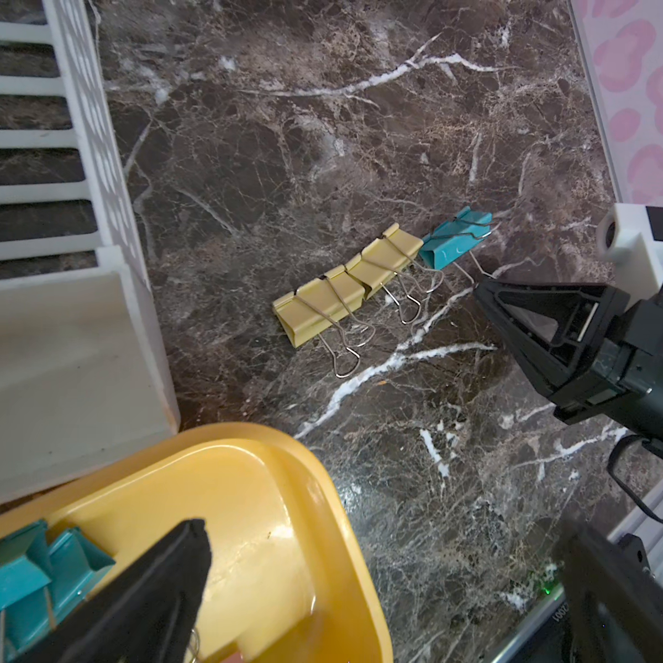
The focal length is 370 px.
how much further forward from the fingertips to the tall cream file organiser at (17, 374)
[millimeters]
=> 78
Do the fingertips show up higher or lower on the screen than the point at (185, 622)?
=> higher
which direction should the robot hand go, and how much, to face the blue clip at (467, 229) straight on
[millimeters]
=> right: 62, then up: 27
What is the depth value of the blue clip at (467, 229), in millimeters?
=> 272
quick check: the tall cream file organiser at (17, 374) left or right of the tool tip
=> left
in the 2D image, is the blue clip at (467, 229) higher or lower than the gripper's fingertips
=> higher
